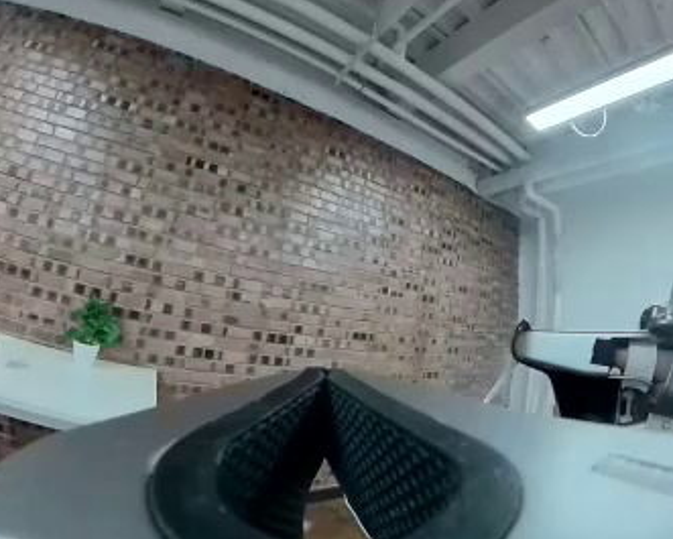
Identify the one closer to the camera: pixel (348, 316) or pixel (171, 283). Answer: Pixel (171, 283)
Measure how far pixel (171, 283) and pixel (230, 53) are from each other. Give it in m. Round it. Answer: 1.3 meters
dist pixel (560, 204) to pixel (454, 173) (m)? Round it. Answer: 1.1 meters
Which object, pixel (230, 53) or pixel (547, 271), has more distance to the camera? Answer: Pixel (547, 271)
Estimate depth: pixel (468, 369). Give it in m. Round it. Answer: 2.4 meters
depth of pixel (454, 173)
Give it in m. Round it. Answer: 2.4 meters
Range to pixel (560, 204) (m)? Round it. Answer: 2.4 meters
